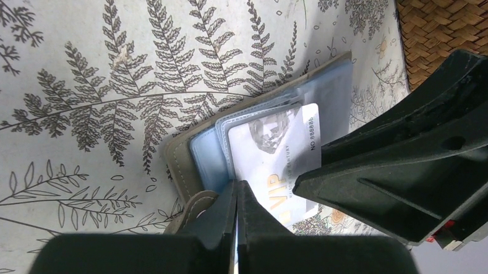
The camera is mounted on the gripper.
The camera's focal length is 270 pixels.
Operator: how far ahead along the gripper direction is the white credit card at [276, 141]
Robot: 1.8 centimetres
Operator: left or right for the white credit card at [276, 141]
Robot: right
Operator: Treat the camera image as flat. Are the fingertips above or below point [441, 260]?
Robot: above
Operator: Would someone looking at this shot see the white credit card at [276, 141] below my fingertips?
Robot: no
